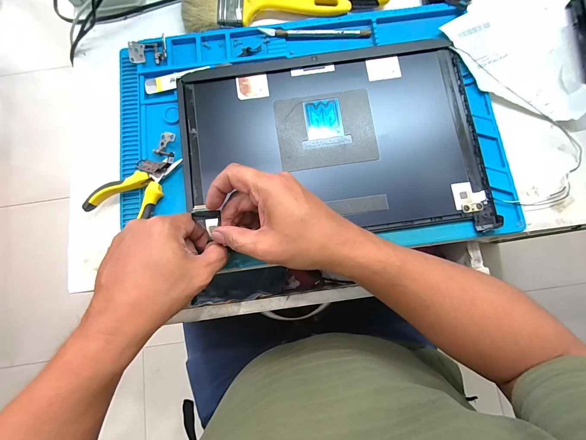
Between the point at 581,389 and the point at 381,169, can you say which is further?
the point at 381,169

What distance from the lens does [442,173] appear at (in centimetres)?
35.1

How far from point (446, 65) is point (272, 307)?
0.387 m

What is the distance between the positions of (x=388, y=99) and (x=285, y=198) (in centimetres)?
22.2

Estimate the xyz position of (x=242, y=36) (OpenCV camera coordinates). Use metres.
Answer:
(-0.070, -0.257, 0.396)

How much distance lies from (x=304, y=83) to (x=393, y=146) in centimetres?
14.2

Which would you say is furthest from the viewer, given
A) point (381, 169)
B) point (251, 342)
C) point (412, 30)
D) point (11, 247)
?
point (11, 247)

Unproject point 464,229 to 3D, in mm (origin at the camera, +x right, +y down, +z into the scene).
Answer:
(205, 12, 338)

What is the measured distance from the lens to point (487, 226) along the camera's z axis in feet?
1.088

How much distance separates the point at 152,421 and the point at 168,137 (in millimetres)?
1091

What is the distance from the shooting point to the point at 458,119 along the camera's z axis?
359mm

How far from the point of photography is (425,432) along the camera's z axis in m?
0.212

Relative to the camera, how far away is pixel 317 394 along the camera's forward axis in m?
0.273

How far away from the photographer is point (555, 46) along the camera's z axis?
39.6 cm

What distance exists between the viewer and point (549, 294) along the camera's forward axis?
109.9cm

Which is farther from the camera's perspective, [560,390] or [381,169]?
[381,169]

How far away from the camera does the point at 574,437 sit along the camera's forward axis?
0.197 meters

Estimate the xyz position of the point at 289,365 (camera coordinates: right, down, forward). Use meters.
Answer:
(-0.004, 0.166, 0.324)

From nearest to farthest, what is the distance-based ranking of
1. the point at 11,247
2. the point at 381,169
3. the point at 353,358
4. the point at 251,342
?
the point at 353,358
the point at 381,169
the point at 251,342
the point at 11,247

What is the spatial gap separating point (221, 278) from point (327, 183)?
19.9 cm

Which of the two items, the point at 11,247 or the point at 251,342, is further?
the point at 11,247

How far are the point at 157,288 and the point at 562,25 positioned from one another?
61.6 centimetres

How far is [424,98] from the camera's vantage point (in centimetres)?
36.5
